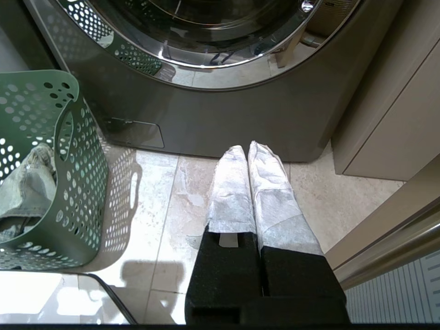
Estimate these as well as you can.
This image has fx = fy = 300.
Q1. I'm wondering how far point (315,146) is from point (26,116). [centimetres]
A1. I'd say 74.2 cm.

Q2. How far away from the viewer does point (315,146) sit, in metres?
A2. About 0.796 m from the camera.

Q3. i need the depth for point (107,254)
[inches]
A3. I'd say 29.5 in.

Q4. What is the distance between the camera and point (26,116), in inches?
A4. I'd say 29.1 in.

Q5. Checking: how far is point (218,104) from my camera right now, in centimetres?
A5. 68.3 cm, roughly.

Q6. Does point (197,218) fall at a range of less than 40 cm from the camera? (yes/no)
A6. no

